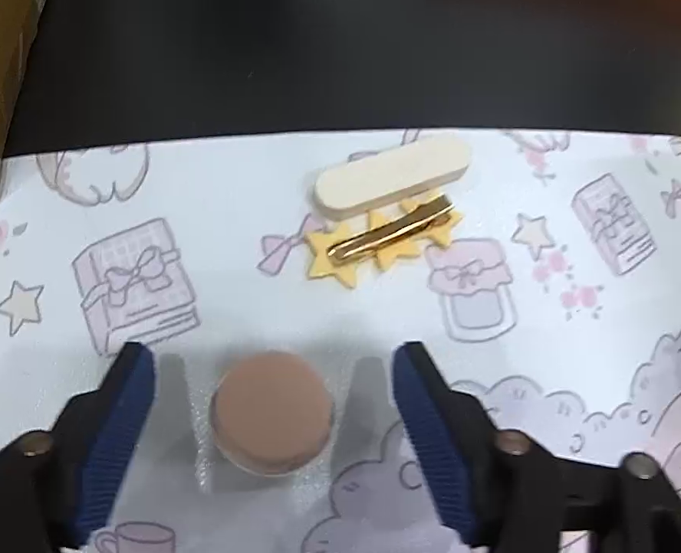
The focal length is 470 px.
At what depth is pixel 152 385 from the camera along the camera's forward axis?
4.32 inches

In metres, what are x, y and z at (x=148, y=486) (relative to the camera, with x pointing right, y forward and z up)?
(-0.050, 0.111, -0.059)

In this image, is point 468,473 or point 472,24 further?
point 472,24

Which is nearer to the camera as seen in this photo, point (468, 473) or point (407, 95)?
point (468, 473)

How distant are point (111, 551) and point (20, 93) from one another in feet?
0.570

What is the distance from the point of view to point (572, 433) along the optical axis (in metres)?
0.134

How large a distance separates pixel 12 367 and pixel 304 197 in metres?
0.107

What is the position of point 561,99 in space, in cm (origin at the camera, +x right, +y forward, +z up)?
(10.4, 18.9, 7.8)

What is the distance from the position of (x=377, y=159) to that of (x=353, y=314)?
0.171 ft

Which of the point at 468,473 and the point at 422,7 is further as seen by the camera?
the point at 422,7

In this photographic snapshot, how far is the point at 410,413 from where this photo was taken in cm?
10.6

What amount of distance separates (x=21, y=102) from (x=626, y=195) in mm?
256

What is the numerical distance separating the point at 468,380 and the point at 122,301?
106 millimetres

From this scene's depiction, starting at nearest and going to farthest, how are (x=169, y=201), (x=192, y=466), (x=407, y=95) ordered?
(x=192, y=466) → (x=169, y=201) → (x=407, y=95)

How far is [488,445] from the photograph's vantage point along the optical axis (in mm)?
82

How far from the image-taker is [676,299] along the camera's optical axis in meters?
0.160

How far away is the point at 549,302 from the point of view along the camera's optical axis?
150mm

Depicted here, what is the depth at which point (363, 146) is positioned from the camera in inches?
6.34

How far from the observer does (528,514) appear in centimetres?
6.4

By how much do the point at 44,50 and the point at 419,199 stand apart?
0.172m

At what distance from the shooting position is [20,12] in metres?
0.136

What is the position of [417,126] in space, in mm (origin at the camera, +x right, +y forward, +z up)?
(30, 168, 55)

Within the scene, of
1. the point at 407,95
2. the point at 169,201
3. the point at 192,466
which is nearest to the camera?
the point at 192,466
